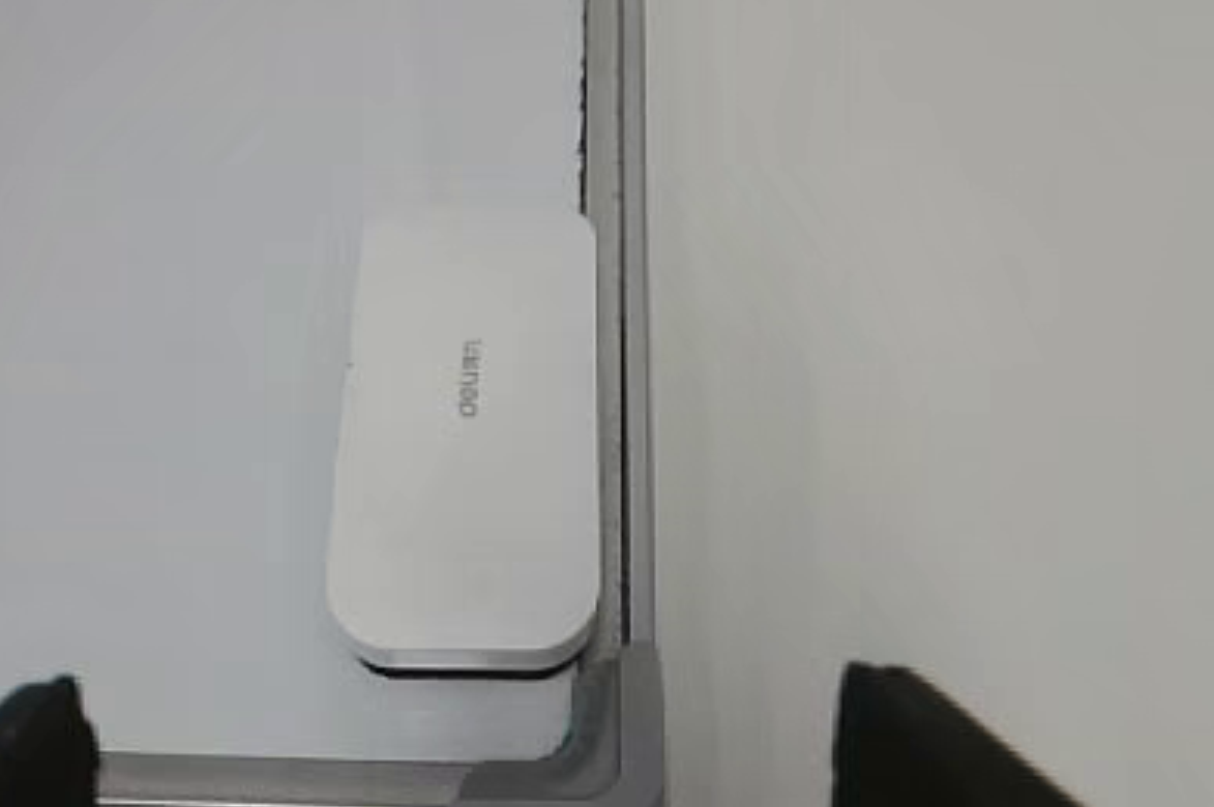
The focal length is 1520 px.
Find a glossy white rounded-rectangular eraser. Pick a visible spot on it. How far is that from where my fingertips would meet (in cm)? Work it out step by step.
Where the fingertips would meet: at (454, 775), depth ≈ 12.1 cm
Glossy white rounded-rectangular eraser: at (467, 498), depth ≈ 38.6 cm
Forward = object depth - fingertip depth = 38.6 - 12.1 = 26.5 cm
Right of the fingertips ≈ 0.1 cm
Down from the fingertips ≈ -1.5 cm
Straight-line distance = sqrt(forward^2 + right^2 + down^2) = sqrt(26.5^2 + 0.1^2 + (-1.5)^2) = 26.5 cm
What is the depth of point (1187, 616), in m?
0.364
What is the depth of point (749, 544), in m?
0.381
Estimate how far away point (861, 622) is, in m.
0.367
